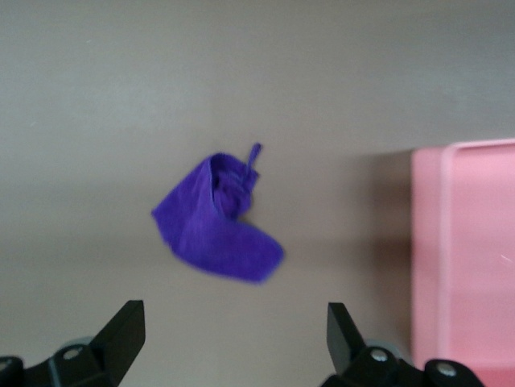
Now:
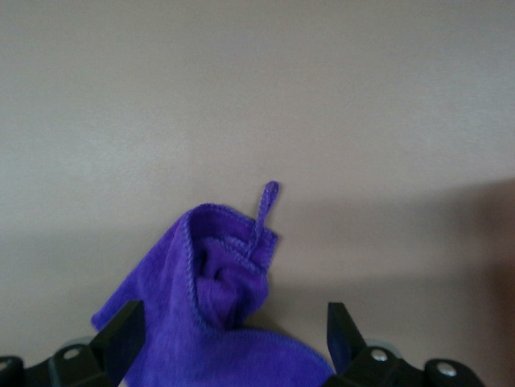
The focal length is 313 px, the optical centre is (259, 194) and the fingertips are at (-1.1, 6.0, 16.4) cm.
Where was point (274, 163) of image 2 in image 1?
[259, 132]
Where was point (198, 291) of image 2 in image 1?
[214, 197]
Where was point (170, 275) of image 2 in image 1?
[198, 189]
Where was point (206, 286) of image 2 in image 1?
[218, 195]
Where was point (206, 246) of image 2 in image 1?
[218, 174]
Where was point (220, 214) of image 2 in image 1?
[227, 159]
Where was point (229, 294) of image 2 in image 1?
[230, 201]
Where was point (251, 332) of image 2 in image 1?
[240, 223]
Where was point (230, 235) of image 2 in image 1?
[232, 171]
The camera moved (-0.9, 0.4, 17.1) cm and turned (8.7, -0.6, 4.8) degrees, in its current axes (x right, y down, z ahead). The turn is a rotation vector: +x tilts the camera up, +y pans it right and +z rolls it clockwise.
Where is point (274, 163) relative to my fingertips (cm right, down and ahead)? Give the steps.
Same point in image 1: (259, 132)
Lens distortion: small
Corrected for the turn = (259, 132) rotated by (-8.7, 0.6, -4.8) degrees = (259, 180)
Shift in y = 180 - 163 = 17 px
Pixels from centre = 180 - 194 = -14 px
Depth = (focal length × move down - pixels from centre × move ahead) / shift = (313 × 0.4 - (-14) × 17.1) / 17 = (125.2 - (-239.4)) / 17 = 364.6 / 17 = 21.4 cm
Right of the camera = (x - centre x) × depth / focal length = (274 - 259) × 21.4 / 313 = 1.0 cm
Down from the camera = (y - centre y) × depth / focal length = (163 - 194) × 21.4 / 313 = -2.1 cm
From the fingertips = (right, down, depth) - fingertips = (1.0, -2.1, 21.4) - (-1.1, 6.0, 16.4) = (2.1, -8.1, 5.0) cm
Between the fingers? no
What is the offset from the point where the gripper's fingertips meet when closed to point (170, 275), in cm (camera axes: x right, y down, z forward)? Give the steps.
Same point in image 1: (198, 189)
Lens distortion: small
Corrected for the turn = (198, 189) rotated by (-8.7, 0.6, -4.8) degrees = (203, 242)
Shift in x = 203 - 170 = 33 px
Pixels from centre = 203 - 259 = -56 px
Depth = (focal length × move right - pixels from centre × move ahead) / shift = (313 × (-0.9) - (-56) × 17.1) / 33 = (-281.7 - (-957.6)) / 33 = 675.9 / 33 = 20.5 cm
Right of the camera = (x - centre x) × depth / focal length = (170 - 259) × 20.5 / 313 = -5.8 cm
Down from the camera = (y - centre y) × depth / focal length = (275 - 194) × 20.5 / 313 = 5.3 cm
From the fingertips = (right, down, depth) - fingertips = (-5.8, 5.3, 20.5) - (-1.1, 6.0, 16.4) = (-4.7, -0.7, 4.1) cm
Between the fingers? no
